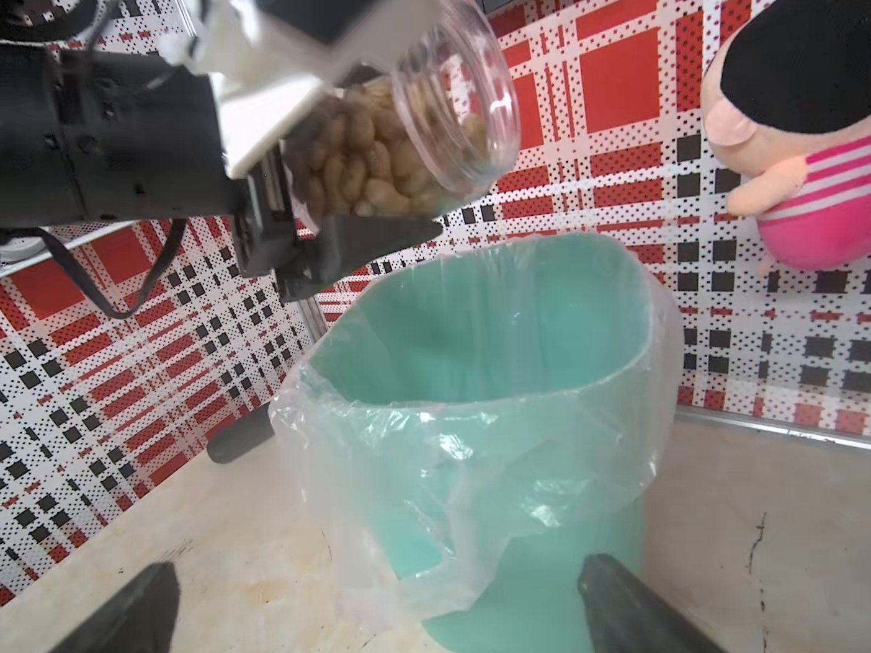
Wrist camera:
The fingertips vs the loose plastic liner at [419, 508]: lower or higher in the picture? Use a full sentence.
The fingertips are lower in the picture.
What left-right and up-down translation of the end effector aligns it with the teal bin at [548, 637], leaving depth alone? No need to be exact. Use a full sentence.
The gripper is lined up with the teal bin once it moves 11 cm right and 19 cm down.
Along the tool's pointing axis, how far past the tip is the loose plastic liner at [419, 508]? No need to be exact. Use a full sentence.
The along-axis distance from the fingertips to the loose plastic liner works out to 10 cm.
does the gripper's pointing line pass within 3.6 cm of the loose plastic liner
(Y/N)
N
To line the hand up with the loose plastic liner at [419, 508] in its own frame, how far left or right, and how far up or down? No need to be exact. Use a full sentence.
The alignment correction needed for the loose plastic liner at [419, 508] in the gripper's own frame is 2 cm right and 8 cm down.
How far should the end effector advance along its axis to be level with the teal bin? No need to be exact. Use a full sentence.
The teal bin lies ahead of the gripper tips, along the gripper axis, by 11 cm.
